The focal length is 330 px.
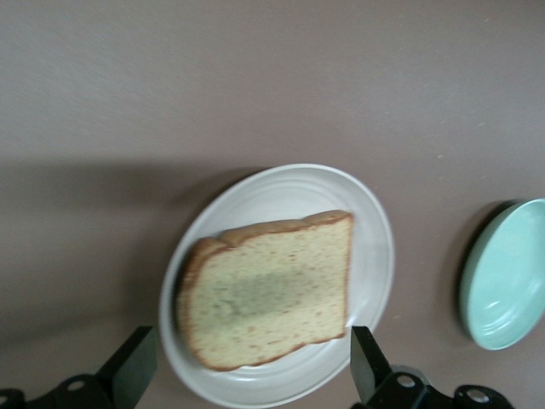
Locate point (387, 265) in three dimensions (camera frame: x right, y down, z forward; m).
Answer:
(0.104, 0.053, 0.306)

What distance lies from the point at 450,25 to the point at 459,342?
1.237ft

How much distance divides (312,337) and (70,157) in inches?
9.04

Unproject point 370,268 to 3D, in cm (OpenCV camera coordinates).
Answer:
(8.8, 5.7, 30.6)

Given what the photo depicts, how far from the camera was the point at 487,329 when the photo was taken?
0.43 metres

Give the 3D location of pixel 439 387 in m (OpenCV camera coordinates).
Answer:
(0.217, 0.236, 0.431)

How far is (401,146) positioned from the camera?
1.021ft

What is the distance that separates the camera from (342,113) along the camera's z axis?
0.899ft

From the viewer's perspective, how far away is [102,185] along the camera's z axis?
20.4 centimetres

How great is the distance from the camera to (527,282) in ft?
1.54

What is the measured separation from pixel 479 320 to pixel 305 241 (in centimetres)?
31.2

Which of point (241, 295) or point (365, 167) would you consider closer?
point (241, 295)

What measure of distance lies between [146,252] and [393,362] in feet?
1.01

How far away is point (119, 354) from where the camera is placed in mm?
123

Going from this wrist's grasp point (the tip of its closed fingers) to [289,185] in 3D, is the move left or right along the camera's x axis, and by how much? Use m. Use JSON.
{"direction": "right", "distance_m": 0.021}

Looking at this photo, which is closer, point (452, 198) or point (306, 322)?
point (306, 322)

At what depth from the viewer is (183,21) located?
0.21 metres

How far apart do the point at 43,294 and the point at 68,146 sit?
9.2 cm

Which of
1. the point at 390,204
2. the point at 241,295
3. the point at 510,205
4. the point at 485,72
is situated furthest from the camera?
the point at 510,205

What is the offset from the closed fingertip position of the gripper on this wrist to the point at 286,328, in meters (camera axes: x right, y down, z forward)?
(0.020, 0.037, 0.107)

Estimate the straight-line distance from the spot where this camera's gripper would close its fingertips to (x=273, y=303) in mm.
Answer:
96

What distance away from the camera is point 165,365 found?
0.25 metres

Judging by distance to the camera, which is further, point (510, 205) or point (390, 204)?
point (510, 205)

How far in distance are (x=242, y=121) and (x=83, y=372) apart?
0.669 feet

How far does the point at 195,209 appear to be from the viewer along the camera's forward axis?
0.767ft

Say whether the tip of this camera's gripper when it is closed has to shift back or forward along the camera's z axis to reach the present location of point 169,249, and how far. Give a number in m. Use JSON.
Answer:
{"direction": "forward", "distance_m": 0.067}

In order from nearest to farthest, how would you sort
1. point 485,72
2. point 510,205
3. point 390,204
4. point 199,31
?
point 199,31 → point 390,204 → point 485,72 → point 510,205
